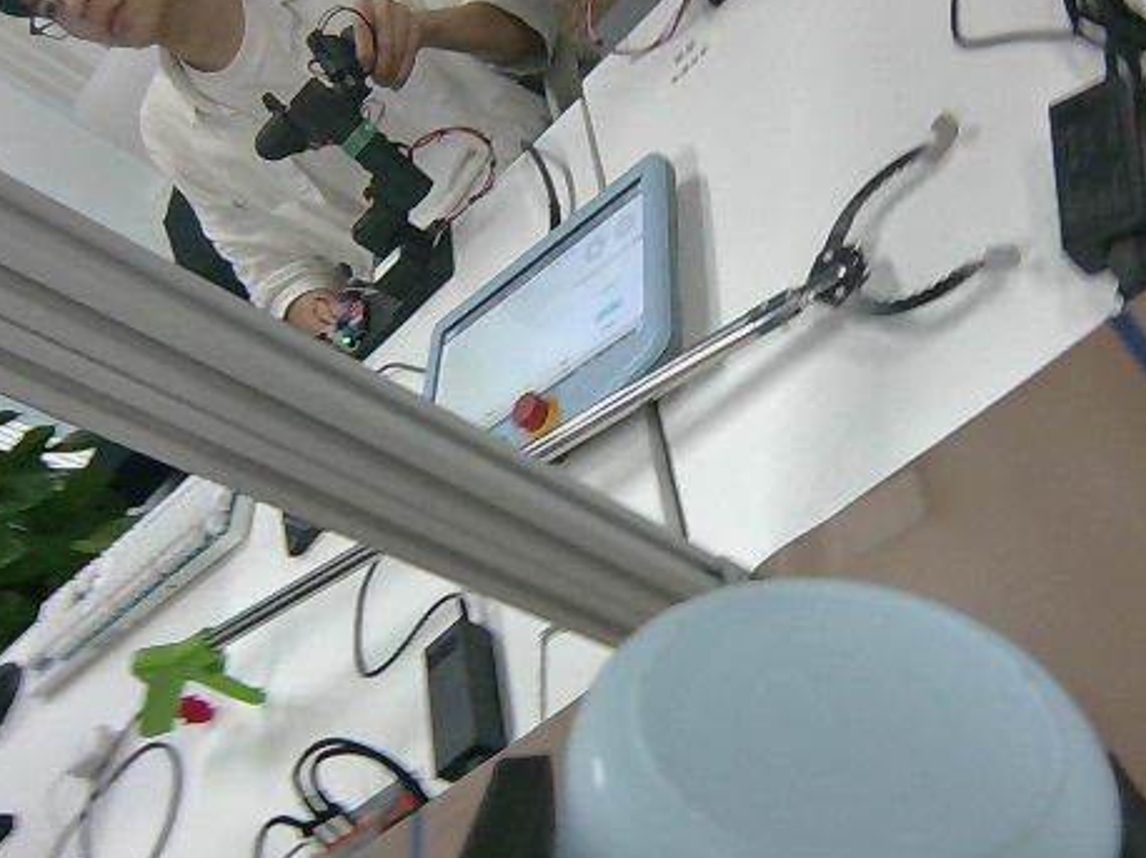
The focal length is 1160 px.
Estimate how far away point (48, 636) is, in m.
1.370
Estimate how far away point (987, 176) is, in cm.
71.0
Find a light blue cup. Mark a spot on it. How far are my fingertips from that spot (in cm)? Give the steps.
Where the fingertips would meet: at (801, 806), depth ≈ 16.0 cm
Light blue cup: at (829, 786), depth ≈ 11.0 cm
Ahead = object depth − fingertip depth = 11.0 − 16.0 = -5.0 cm
Right of the fingertips ≈ -0.1 cm
Down from the fingertips ≈ -2.0 cm
Straight-line distance = √(ahead² + right² + down²) = √((-5.0)² + (-0.1)² + (-2.0)²) = 5.4 cm
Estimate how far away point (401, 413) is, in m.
0.443
